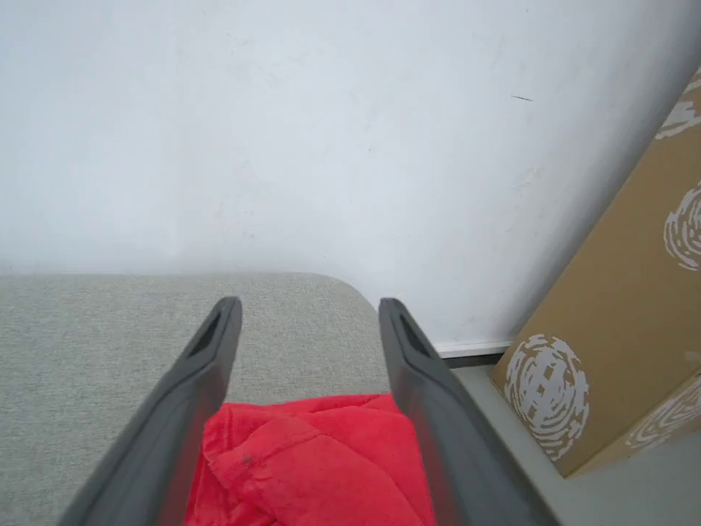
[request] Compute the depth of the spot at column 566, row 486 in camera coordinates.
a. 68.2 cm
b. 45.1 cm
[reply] a.
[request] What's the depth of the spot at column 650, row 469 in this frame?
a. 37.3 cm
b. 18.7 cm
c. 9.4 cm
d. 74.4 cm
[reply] d.
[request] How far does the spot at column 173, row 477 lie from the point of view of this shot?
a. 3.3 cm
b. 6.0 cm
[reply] b.
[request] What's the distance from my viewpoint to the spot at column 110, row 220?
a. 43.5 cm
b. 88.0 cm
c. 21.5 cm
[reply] a.
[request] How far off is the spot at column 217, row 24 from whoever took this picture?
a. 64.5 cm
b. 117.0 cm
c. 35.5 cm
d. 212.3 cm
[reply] c.
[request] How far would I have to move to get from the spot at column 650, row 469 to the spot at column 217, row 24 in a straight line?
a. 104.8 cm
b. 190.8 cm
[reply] a.
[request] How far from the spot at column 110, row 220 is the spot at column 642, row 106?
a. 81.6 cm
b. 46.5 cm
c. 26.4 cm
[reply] a.
